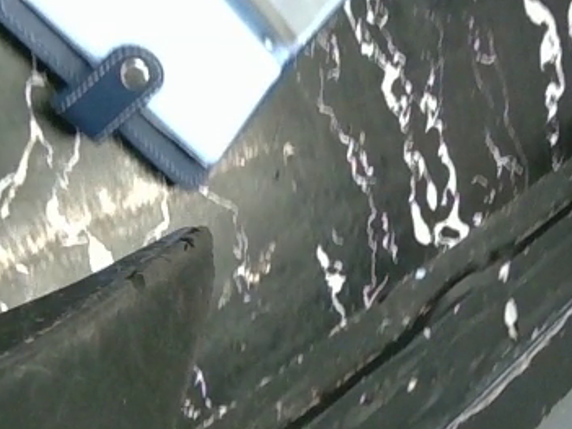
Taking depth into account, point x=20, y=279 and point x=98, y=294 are 19.0 centimeters apart.
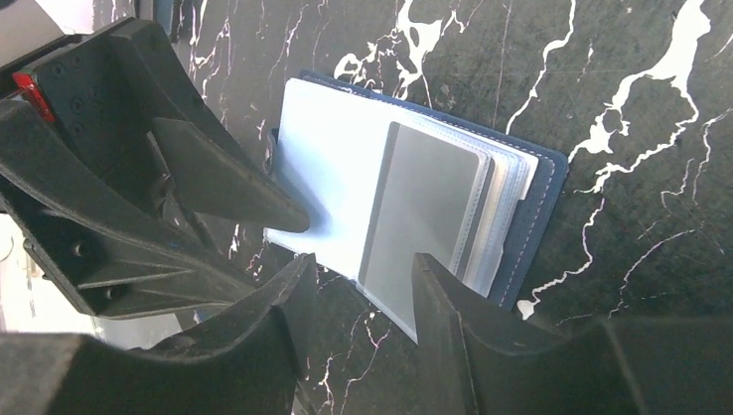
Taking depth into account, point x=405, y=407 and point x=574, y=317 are 11.1 centimeters apart.
